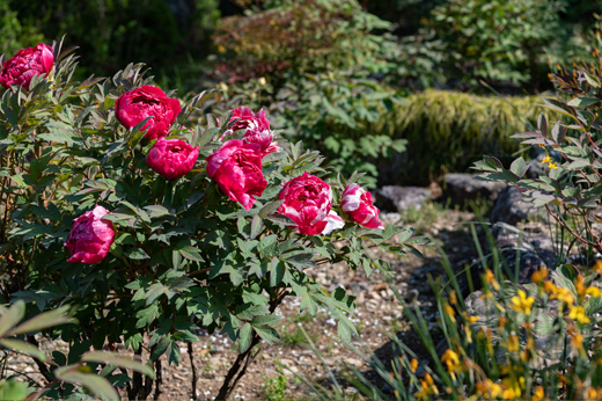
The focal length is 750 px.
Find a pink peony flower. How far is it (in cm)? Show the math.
Pixel: (237, 170)
Edges: (225, 143), (252, 204)
Size in the image = sqrt((252 - 225)**2 + (204 - 143)**2) = 67 px
True size ~ 14.5 cm
Depth = focal length * true size / size in the image = 750 * 14.5 / 67 = 162.3 cm
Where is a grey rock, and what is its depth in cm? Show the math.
Pixel: (469, 188)
Edges: (441, 186), (503, 189)
Size in the image = sqrt((503 - 441)**2 + (189 - 186)**2) = 62 px
True size ~ 29.2 cm
Depth = focal length * true size / size in the image = 750 * 29.2 / 62 = 353.2 cm
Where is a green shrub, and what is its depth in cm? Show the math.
Pixel: (455, 130)
Edges: (377, 131), (537, 114)
Size in the image = sqrt((537 - 377)**2 + (131 - 114)**2) = 161 px
True size ~ 80.5 cm
Depth = focal length * true size / size in the image = 750 * 80.5 / 161 = 375.0 cm
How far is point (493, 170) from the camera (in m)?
1.815
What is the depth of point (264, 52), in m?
3.783
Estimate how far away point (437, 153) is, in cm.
380.7
